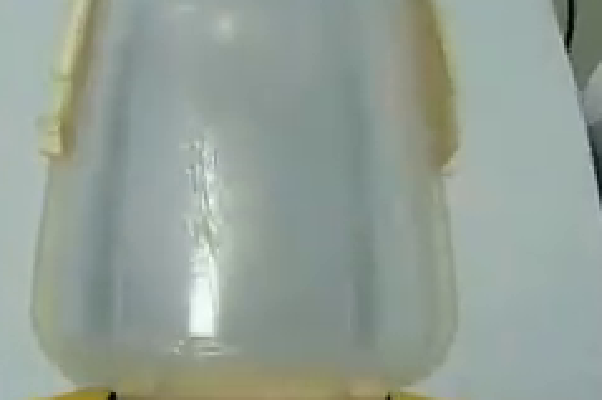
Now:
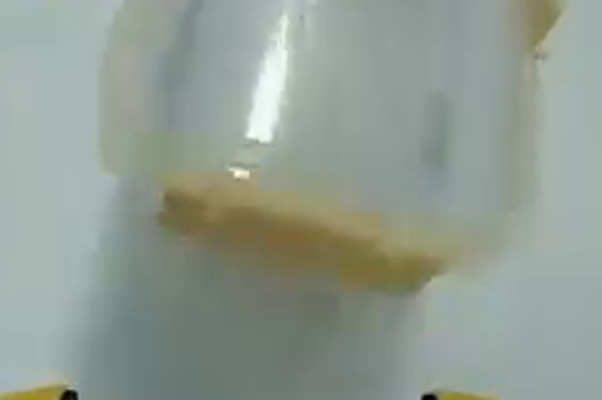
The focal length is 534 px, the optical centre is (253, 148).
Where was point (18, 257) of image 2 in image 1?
out of view
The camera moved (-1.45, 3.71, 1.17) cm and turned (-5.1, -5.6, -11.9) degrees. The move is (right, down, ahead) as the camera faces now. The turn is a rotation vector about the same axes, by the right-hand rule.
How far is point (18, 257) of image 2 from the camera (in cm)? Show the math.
Same point in image 1: out of view, so can't triangulate
Depth ≈ 16.9 cm
